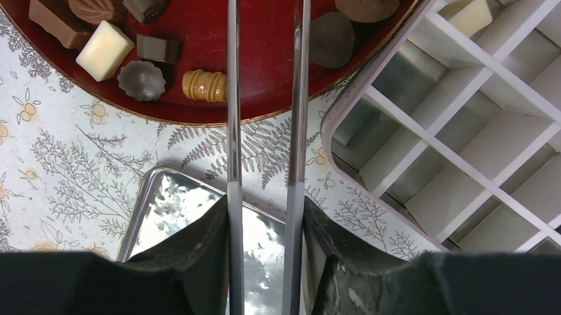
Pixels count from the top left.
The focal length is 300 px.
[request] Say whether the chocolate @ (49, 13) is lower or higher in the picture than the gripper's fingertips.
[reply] higher
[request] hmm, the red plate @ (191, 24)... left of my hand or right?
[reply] left
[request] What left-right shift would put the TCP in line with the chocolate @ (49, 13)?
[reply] left 141 millimetres
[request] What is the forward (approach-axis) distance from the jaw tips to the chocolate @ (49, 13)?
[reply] roughly 118 millimetres
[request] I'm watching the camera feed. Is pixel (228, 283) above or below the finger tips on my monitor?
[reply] below
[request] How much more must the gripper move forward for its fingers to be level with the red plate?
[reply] roughly 123 millimetres
